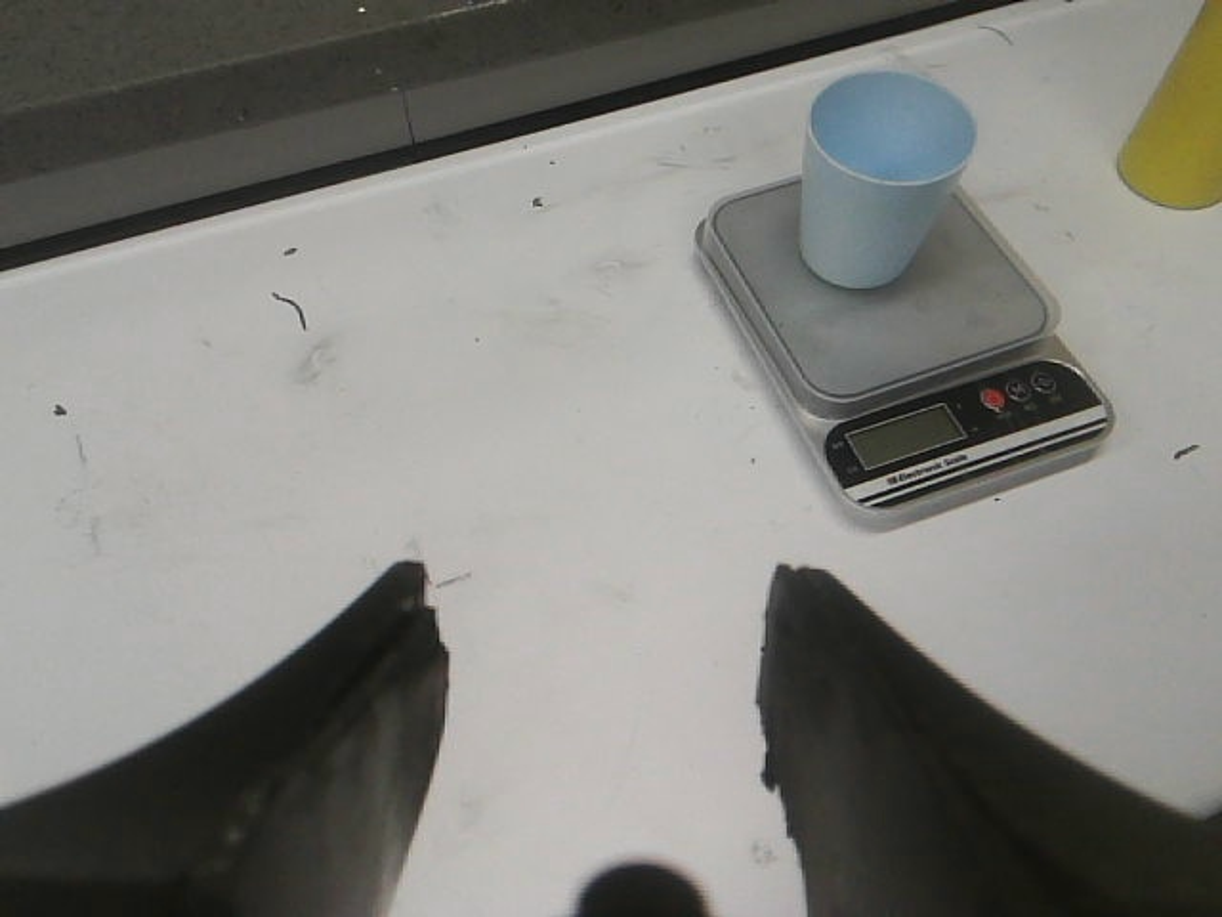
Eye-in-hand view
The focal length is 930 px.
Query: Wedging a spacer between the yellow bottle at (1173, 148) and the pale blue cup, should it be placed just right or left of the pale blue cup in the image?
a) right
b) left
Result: a)
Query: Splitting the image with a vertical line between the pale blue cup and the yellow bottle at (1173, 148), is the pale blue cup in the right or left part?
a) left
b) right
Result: a)
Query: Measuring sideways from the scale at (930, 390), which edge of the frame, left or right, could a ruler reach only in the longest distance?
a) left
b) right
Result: a)
